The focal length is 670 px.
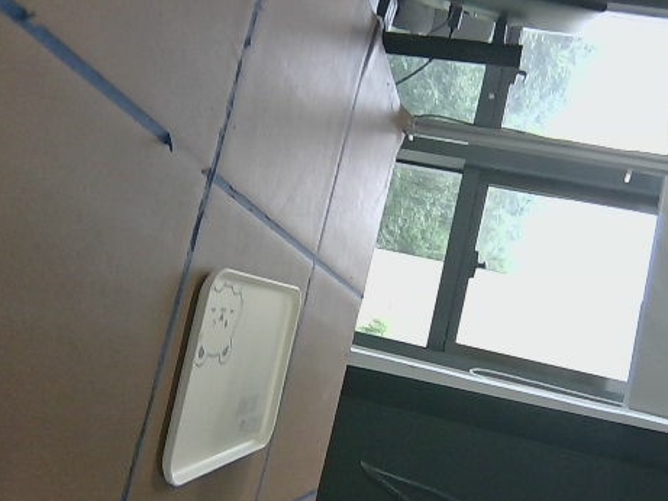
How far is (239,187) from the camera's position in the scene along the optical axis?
72.4cm

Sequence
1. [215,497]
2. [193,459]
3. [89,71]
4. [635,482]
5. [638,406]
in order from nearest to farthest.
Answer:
[89,71] → [193,459] → [215,497] → [635,482] → [638,406]

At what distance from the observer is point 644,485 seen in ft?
6.784

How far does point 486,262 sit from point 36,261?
8.325 ft

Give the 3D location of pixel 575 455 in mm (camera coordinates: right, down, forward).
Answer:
(776, 658, 2107)

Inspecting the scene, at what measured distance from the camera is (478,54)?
4.032ft

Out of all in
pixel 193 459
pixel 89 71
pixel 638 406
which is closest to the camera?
pixel 89 71

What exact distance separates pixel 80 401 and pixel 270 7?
0.433 metres

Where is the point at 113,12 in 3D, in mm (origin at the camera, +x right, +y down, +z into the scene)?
(-150, -162, 474)

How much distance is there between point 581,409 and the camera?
2282 mm

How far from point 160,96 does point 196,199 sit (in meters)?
0.115

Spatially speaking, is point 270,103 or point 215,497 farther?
point 215,497

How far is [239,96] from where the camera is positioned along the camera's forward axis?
68.3 centimetres

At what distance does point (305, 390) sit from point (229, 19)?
0.664 meters

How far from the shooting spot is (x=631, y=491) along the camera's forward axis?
206.7 cm

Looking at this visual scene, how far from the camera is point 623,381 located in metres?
2.559

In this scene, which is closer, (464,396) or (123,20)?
(123,20)

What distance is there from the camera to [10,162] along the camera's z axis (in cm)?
40.8

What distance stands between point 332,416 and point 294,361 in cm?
36.3

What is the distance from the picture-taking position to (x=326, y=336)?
119.3 centimetres

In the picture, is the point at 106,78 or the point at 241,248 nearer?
the point at 106,78

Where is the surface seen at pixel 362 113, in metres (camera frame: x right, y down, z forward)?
(0.049, -0.229, 1.139)

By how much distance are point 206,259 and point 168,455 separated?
0.647 feet
